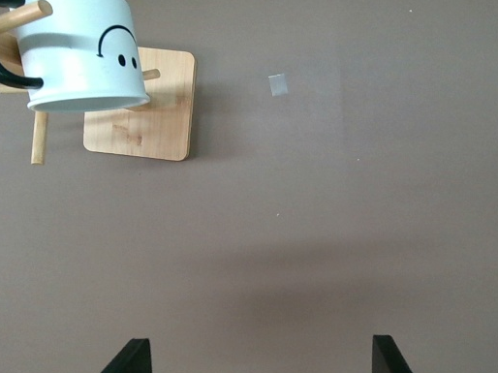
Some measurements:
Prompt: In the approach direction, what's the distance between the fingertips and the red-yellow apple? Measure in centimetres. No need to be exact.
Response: Not in frame.

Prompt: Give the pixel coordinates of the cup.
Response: [77, 44]

